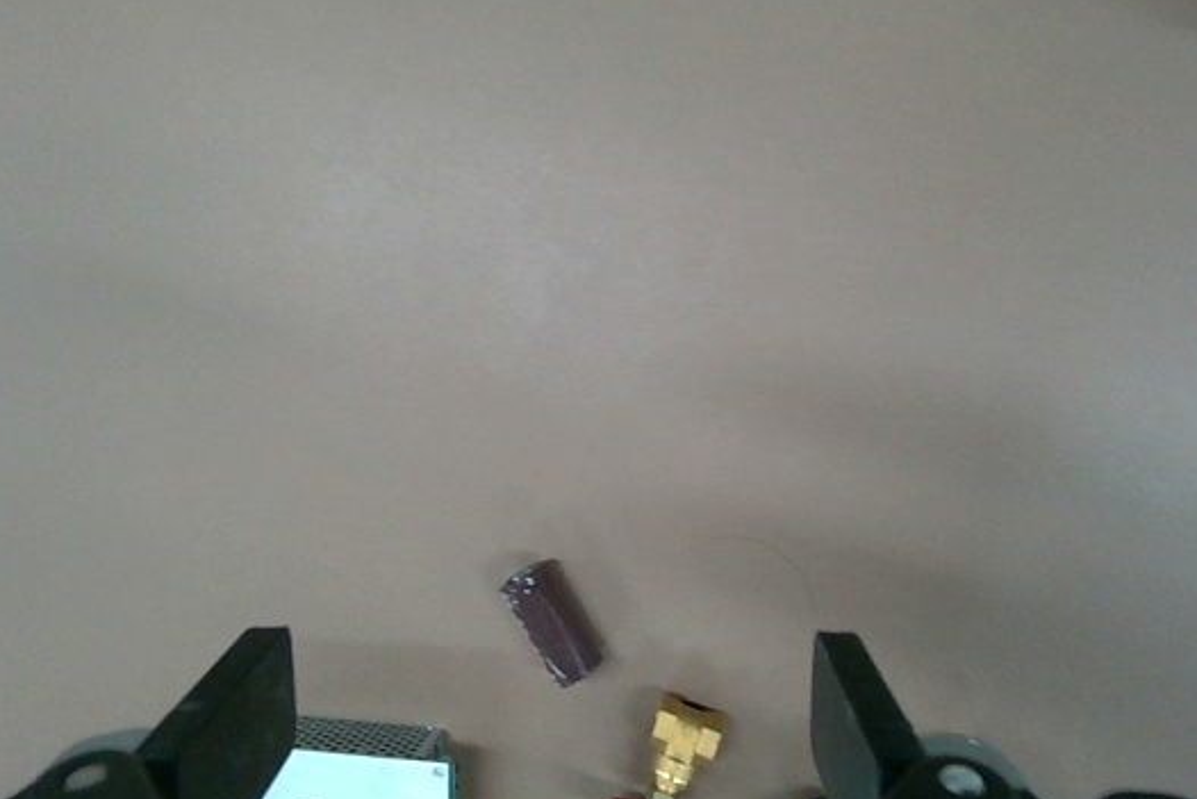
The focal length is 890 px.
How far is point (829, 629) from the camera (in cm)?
46.8
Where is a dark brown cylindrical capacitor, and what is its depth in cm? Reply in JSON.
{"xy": [538, 592], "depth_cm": 46.7}
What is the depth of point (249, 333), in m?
0.509
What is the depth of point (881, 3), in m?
0.458
